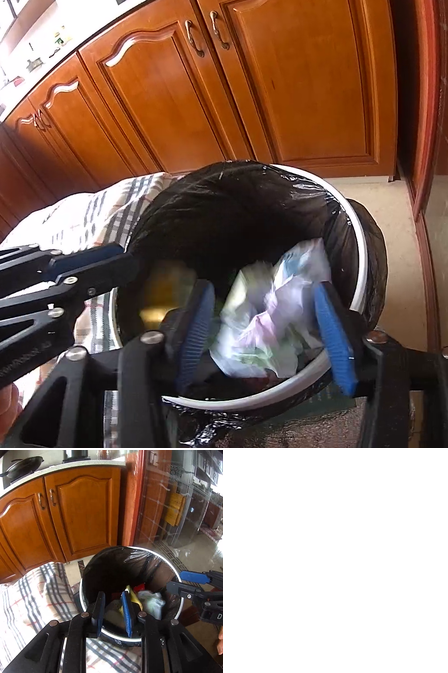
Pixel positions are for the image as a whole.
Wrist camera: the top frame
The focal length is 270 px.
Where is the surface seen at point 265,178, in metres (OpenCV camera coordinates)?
(0.035, -0.038, 0.224)

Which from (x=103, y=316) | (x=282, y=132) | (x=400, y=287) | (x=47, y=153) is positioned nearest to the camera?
(x=103, y=316)

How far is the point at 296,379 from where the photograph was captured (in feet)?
0.357

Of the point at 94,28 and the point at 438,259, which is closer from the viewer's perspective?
the point at 438,259

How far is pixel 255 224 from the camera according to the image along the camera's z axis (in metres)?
0.256

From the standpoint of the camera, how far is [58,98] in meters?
0.788

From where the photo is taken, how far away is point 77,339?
0.193 m

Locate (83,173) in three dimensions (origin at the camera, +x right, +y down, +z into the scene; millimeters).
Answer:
(-670, -228, 1122)

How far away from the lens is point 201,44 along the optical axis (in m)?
0.545

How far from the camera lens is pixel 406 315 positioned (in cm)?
49.3

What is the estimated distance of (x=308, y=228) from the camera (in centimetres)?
22.5

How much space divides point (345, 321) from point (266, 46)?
0.620m

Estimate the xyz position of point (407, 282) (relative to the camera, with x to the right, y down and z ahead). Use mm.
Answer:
(444, 149, 536)

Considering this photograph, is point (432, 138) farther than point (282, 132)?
No

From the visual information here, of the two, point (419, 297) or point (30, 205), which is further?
point (30, 205)

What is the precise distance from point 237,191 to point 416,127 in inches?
23.85

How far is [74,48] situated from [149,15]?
30.3 centimetres

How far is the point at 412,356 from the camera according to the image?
0.062m

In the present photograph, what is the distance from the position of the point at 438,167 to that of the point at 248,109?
498mm

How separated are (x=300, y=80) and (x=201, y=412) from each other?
0.658 m

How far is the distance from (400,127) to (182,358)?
799 mm

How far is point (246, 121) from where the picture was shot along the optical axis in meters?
0.705

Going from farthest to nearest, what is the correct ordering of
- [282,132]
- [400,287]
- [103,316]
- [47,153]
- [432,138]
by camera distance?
[47,153]
[282,132]
[400,287]
[432,138]
[103,316]
